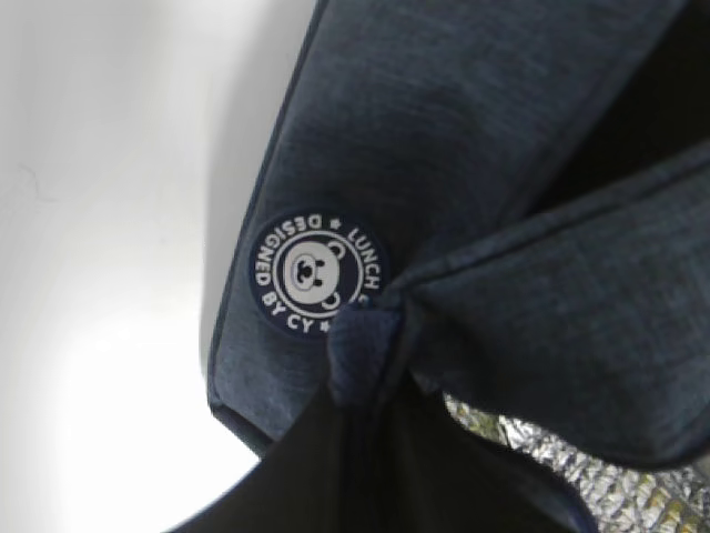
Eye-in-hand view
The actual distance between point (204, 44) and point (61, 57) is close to 0.05m.
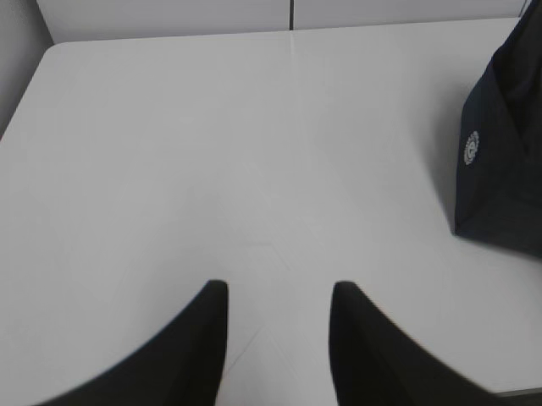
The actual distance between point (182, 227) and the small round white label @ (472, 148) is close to 0.30m.
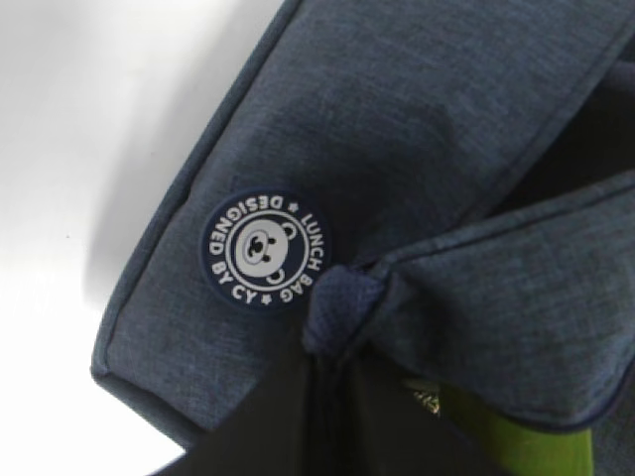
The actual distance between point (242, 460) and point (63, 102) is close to 0.18m.
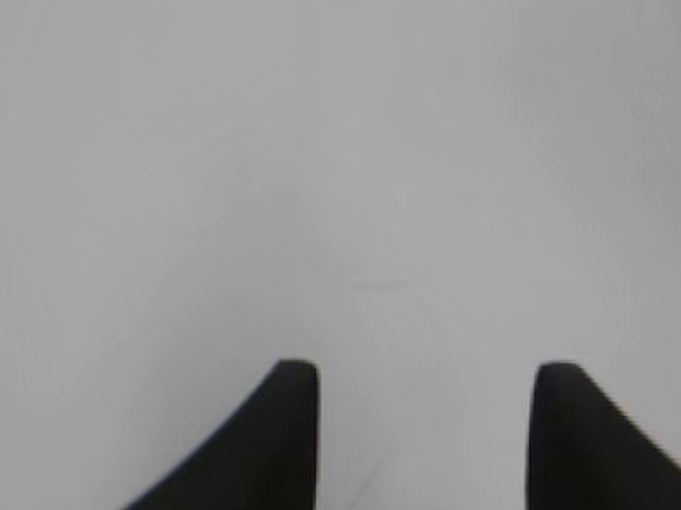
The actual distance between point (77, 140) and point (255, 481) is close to 0.43m.
